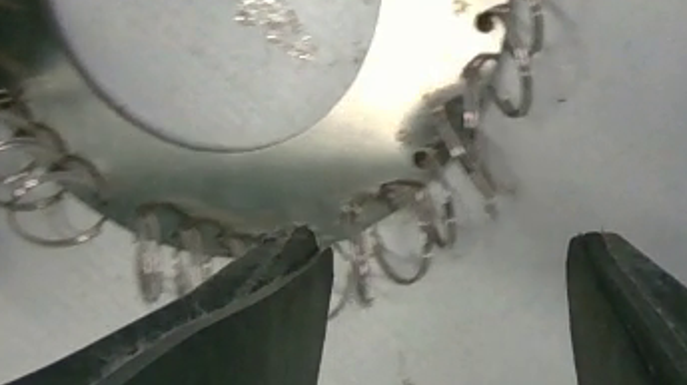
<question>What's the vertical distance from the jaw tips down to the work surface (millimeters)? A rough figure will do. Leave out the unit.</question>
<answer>47</answer>
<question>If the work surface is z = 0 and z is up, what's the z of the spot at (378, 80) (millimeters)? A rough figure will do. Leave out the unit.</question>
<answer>0</answer>
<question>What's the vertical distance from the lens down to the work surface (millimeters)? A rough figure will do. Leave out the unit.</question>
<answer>184</answer>
